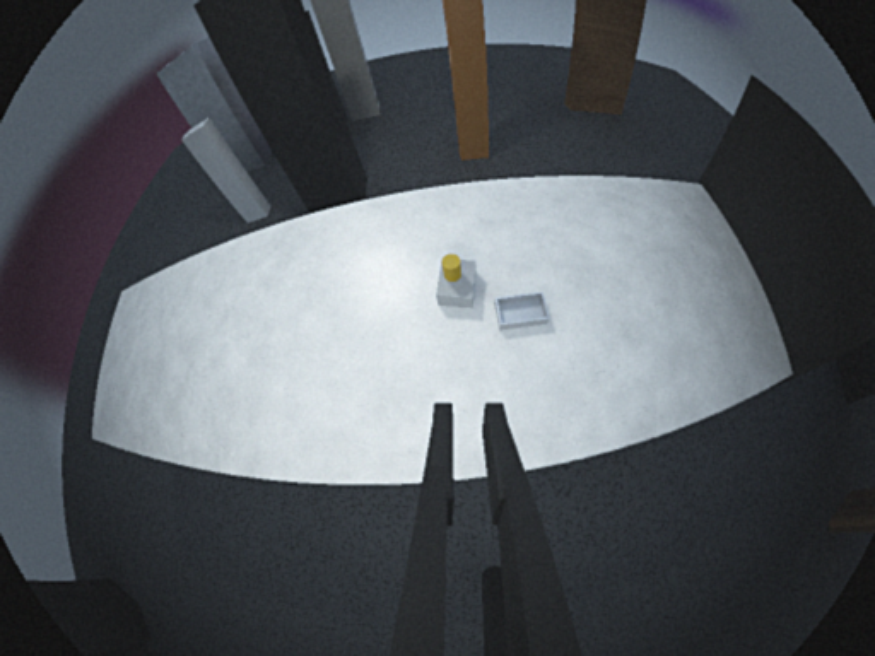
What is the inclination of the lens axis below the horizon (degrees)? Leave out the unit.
66
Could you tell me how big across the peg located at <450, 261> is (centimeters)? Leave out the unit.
2.7
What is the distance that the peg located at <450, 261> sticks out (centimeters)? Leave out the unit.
3.5
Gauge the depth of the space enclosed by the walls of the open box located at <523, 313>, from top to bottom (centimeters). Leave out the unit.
1.7
